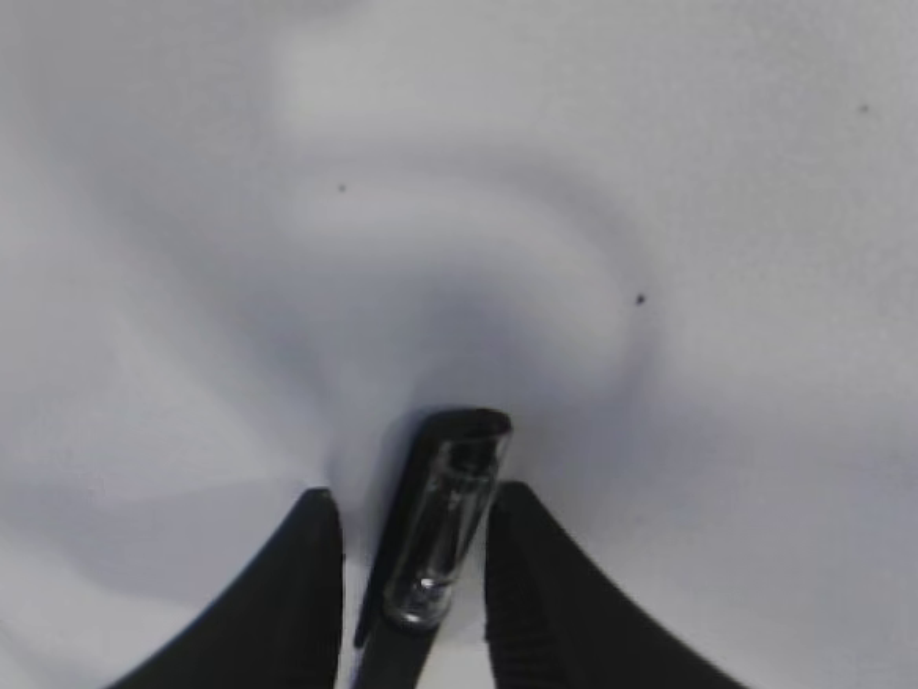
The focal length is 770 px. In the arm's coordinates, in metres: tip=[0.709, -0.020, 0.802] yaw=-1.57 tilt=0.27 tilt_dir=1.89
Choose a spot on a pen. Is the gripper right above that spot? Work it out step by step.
Pen: pixel (445, 521)
Spot straight below the gripper: (411, 510)
Offset right in the image ≈ 0.007 m
Offset up in the image ≈ 0.004 m
Image right, in the arm's axes = (cos(yaw), sin(yaw)) = (cos(-1.57), sin(-1.57)) = (0.001, -1.000)
Image up, in the arm's axes = (-sin(yaw), cos(yaw)) = (1.000, 0.001)
Move = offset right × image right + offset up × image up = 0.007 × (0.001, -1.000) + 0.004 × (1.000, 0.001) = (0.004, -0.007) m
Goal = tip + move = (0.709, -0.020) + (0.004, -0.007) = (0.713, -0.027) m
Distance to move = √(0.004² + (-0.007)²) = 0.008 m
Lined up (within 0.02 m)? 0.008 < 0.02, so yes
